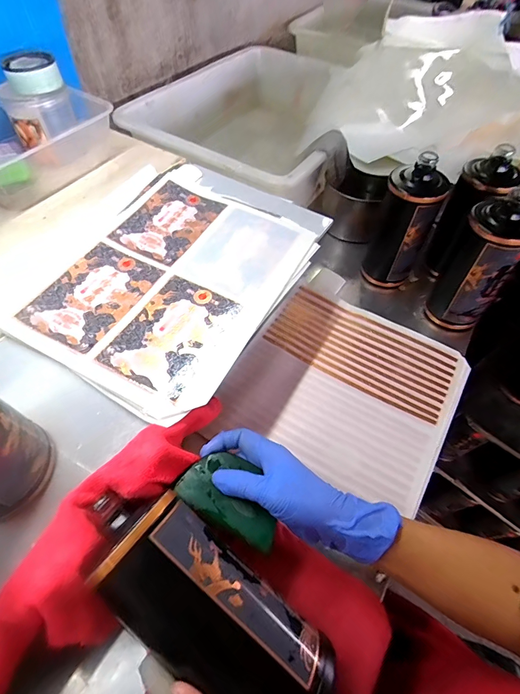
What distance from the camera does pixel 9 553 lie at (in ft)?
0.889

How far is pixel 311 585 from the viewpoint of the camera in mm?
311

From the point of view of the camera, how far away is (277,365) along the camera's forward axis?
503 mm

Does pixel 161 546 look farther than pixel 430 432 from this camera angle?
No

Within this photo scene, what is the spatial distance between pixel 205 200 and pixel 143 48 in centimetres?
40.5

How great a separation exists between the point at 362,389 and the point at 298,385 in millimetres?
86

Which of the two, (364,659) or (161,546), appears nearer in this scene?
(161,546)

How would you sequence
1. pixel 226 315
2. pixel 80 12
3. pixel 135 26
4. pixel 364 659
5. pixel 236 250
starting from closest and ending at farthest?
pixel 364 659
pixel 226 315
pixel 236 250
pixel 80 12
pixel 135 26

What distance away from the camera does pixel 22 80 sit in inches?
17.73

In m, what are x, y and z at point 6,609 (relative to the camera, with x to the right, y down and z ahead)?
(-0.166, 0.172, 0.235)

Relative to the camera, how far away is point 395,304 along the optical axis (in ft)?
1.932

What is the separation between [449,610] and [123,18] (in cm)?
91.5

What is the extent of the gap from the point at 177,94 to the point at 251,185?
0.349 meters

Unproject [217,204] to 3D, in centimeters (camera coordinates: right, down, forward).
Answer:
(-5.9, -19.7, 49.3)

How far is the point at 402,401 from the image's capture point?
0.472 metres

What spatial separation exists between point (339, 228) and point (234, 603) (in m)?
0.609

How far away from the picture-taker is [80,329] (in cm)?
36.8

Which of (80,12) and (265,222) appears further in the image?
(80,12)

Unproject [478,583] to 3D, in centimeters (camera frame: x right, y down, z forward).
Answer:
(17.8, 19.3, 29.2)

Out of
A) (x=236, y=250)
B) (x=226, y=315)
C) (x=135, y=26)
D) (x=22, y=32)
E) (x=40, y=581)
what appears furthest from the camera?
(x=135, y=26)

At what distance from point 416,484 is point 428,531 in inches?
4.34

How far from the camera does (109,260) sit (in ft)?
1.393

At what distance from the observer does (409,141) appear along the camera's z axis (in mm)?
815
